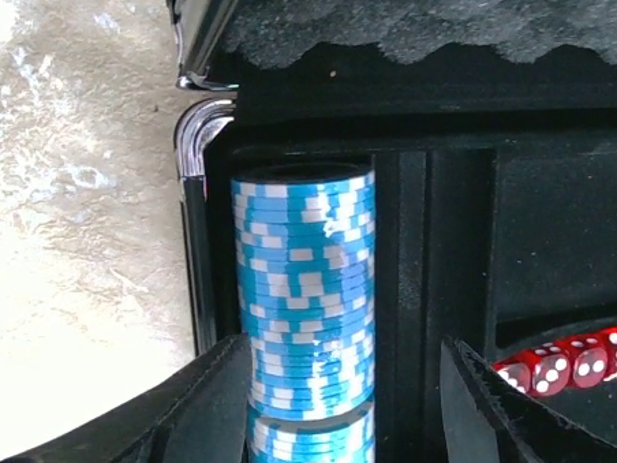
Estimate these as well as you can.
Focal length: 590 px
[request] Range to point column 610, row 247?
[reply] roughly 230 millimetres
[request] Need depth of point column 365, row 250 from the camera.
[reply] roughly 160 millimetres
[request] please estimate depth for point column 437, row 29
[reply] roughly 141 millimetres
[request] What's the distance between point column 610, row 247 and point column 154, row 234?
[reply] roughly 177 millimetres
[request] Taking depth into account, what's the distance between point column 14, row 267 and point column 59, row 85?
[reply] roughly 54 millimetres
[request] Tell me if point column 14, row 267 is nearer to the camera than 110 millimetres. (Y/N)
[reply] N
